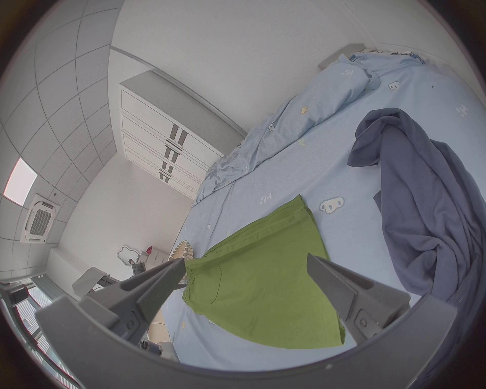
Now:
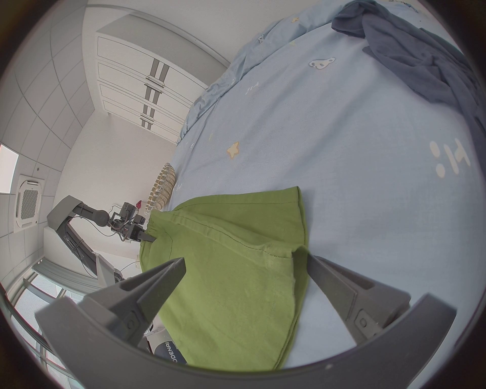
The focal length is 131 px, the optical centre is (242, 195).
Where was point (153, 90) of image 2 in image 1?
[172, 151]
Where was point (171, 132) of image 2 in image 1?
[188, 189]
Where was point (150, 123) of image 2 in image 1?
[168, 177]
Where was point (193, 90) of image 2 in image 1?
[210, 157]
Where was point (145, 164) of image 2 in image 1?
[160, 213]
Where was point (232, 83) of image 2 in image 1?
[246, 171]
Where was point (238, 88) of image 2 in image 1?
[252, 183]
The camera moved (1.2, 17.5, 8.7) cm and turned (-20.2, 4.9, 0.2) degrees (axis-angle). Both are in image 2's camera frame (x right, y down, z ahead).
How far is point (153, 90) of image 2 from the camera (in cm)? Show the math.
Same point in image 1: (172, 151)
Lens distortion: too large to triangulate
Depth by eye ≈ 110.8 cm
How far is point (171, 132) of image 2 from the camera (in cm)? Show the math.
Same point in image 1: (188, 189)
Lens distortion: too large to triangulate
Depth by eye ≈ 196.5 cm
